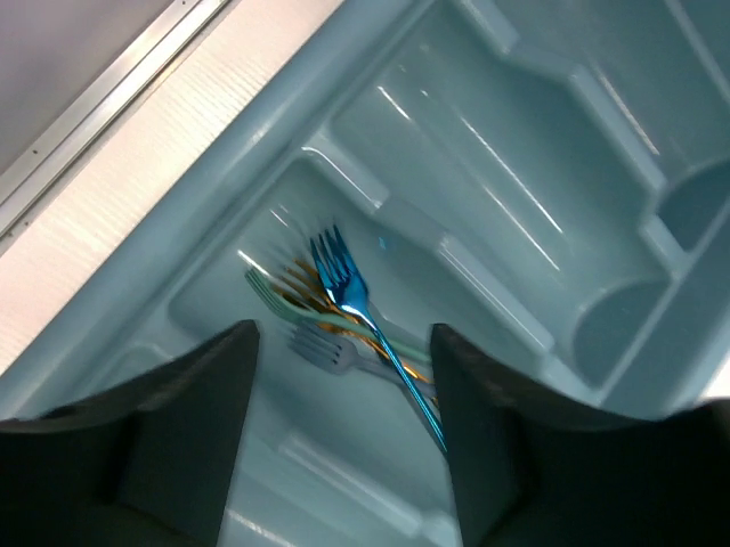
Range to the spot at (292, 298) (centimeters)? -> 26.3 cm
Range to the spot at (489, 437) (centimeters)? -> 8.3 cm
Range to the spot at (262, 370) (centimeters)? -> 26.4 cm
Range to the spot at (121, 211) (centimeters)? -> 24.5 cm
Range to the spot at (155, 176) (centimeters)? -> 24.9 cm
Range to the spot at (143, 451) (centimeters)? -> 7.3 cm
